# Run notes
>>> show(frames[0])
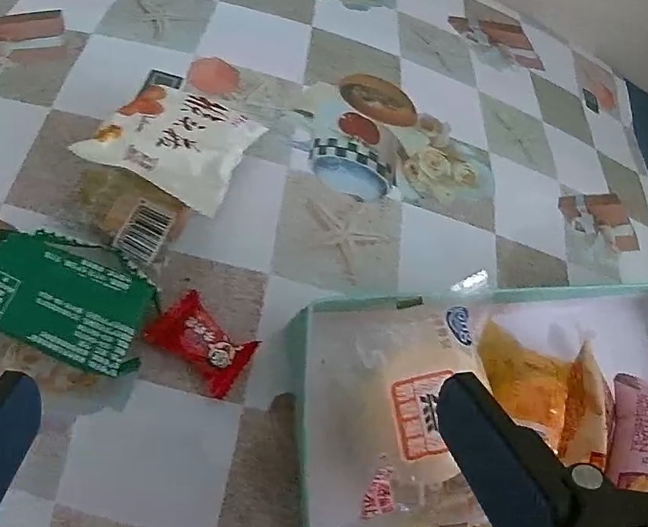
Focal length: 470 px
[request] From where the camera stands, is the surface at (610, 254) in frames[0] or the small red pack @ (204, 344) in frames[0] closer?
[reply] small red pack @ (204, 344) in frames[0]
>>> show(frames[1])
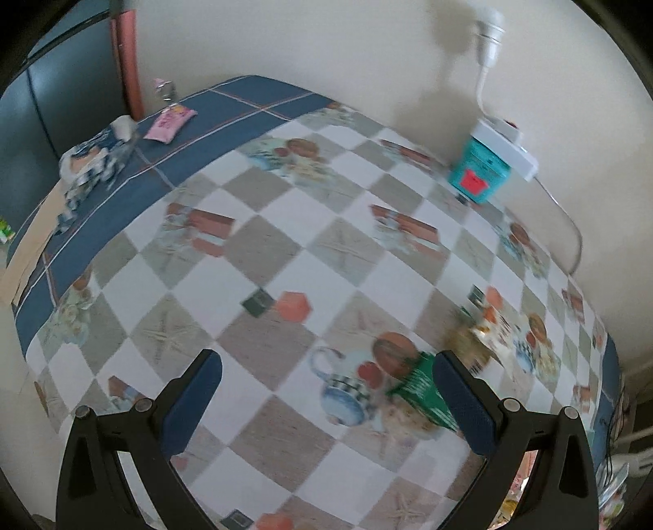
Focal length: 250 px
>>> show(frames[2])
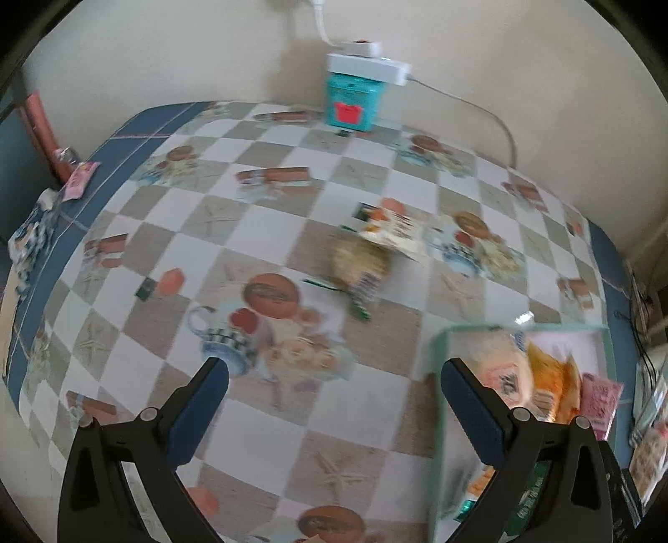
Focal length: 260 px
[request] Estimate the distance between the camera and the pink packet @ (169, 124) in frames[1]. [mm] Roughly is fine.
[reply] 280
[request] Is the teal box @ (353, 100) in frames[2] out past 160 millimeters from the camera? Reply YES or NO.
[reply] YES
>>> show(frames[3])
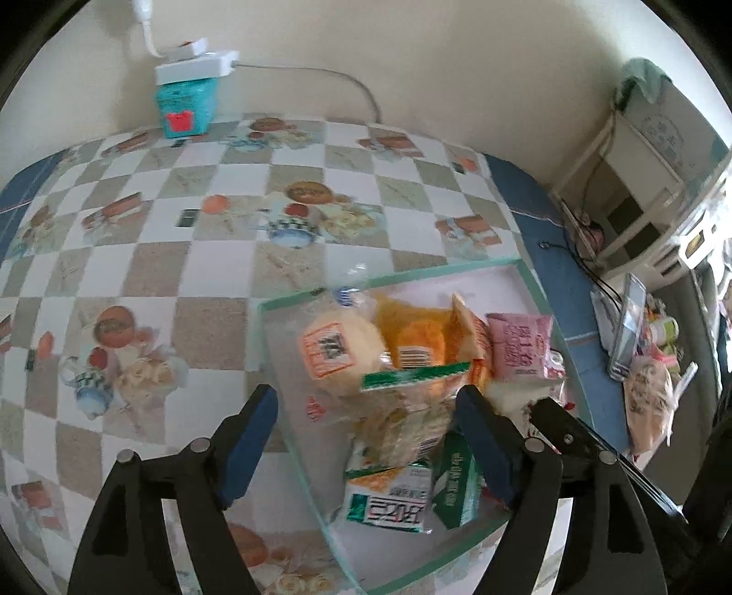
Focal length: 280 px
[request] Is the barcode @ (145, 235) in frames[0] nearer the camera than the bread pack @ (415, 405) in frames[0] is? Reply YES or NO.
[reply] NO
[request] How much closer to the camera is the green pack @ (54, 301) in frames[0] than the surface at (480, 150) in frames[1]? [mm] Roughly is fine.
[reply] 124
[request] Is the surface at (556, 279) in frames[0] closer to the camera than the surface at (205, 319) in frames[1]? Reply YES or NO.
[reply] NO
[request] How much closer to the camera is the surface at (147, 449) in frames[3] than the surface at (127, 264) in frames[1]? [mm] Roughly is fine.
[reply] 59
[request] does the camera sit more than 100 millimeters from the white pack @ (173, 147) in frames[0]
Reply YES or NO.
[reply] YES
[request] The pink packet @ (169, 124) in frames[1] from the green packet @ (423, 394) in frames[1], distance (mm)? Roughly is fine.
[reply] 476
